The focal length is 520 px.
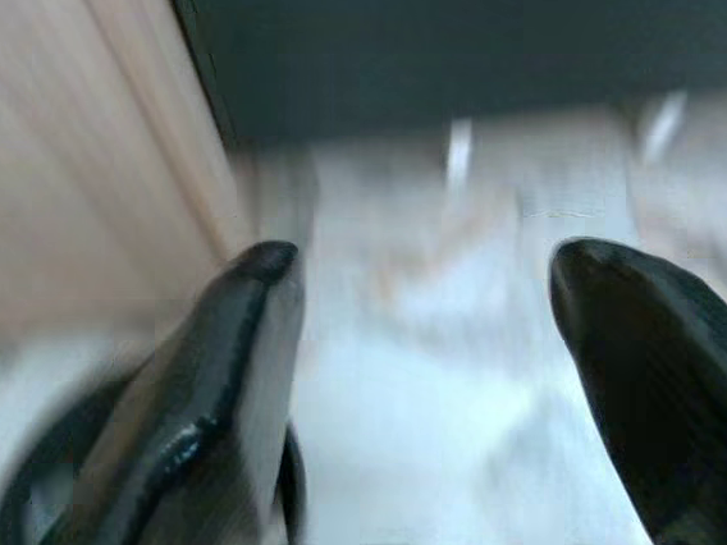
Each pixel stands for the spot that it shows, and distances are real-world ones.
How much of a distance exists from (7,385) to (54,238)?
36.7cm

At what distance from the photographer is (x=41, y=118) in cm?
45.7

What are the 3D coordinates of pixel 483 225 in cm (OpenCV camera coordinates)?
(21.3, -8.4, 94.1)

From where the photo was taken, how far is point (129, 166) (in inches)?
20.80

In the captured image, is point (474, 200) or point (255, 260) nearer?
point (255, 260)

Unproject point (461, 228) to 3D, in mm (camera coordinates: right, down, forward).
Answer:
(174, -79, 939)

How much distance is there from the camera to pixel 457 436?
0.759 metres

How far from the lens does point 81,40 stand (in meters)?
0.404

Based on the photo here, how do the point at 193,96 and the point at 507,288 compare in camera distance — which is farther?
the point at 507,288

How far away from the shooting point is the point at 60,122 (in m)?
0.465

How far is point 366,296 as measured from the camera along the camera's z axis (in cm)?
87.8

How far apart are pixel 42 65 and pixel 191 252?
305 millimetres

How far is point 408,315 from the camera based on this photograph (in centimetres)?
85.9

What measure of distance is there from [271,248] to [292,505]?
0.467 metres

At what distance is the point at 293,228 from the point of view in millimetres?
945

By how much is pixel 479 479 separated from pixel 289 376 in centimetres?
71.9

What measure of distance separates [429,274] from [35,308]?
607 mm

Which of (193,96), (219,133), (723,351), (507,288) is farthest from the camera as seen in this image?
(507,288)

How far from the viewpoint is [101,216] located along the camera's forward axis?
0.586 meters

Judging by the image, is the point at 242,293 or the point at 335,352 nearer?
the point at 242,293

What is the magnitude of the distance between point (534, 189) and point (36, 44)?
2.664ft

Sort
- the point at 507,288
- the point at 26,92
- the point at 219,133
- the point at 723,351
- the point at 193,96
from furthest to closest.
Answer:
1. the point at 507,288
2. the point at 219,133
3. the point at 193,96
4. the point at 26,92
5. the point at 723,351

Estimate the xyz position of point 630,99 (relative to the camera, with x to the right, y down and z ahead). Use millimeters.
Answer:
(419, -273, 822)
